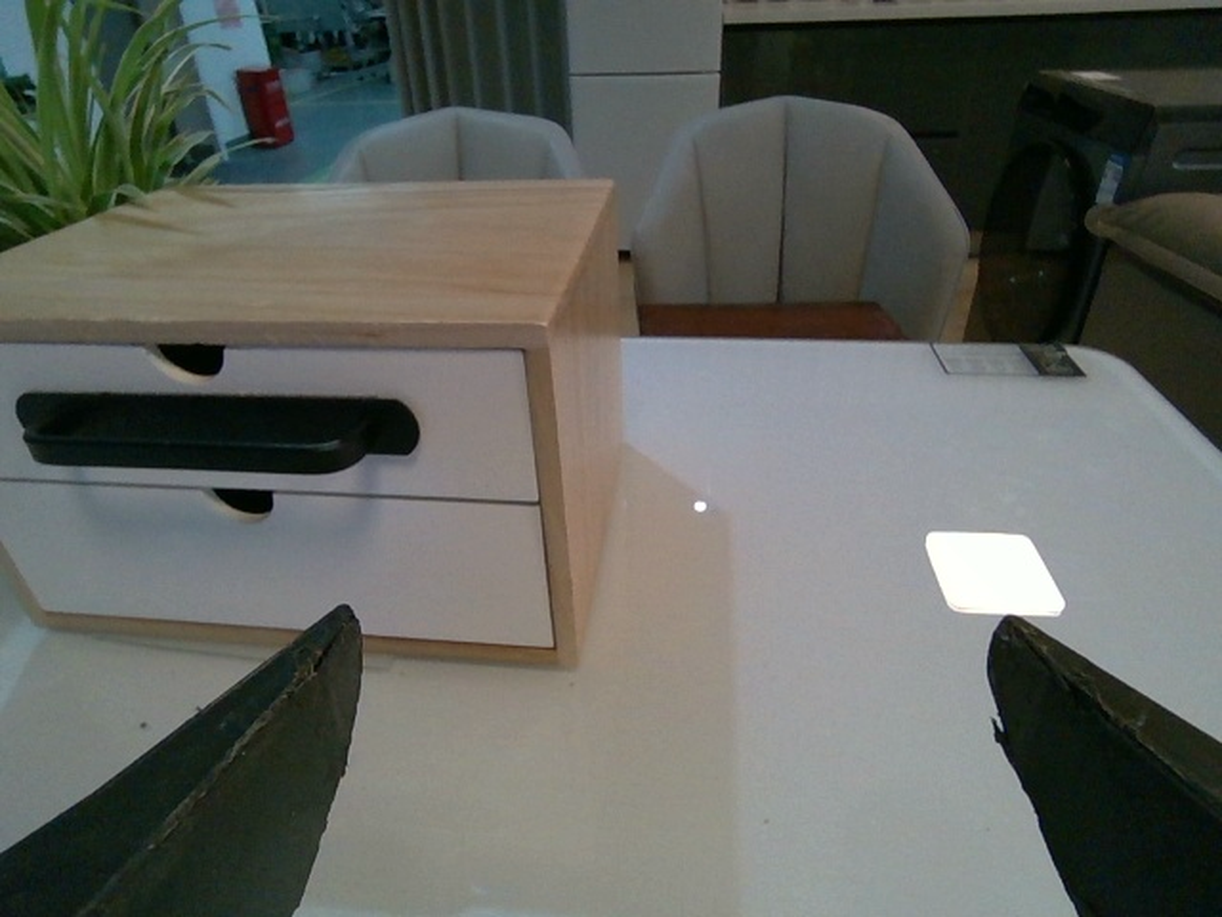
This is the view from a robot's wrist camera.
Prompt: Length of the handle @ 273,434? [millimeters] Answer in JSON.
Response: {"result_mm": 187}

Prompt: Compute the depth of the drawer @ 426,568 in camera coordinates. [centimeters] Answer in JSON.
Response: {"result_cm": 40.6}

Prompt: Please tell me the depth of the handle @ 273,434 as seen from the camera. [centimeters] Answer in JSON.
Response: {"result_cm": 33.8}

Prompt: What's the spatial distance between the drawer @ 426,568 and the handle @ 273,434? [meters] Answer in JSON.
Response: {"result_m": 0.109}

